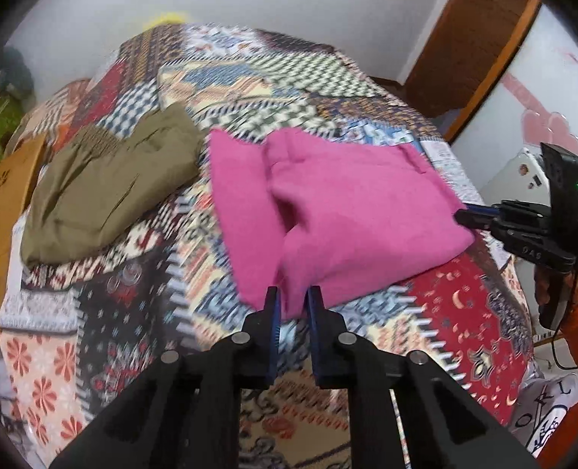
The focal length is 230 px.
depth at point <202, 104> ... 280 millimeters
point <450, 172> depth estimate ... 337 millimeters
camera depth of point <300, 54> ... 444 millimeters
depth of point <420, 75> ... 1537 millimeters
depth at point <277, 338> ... 83 millimeters
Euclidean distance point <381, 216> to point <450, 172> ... 311 millimeters
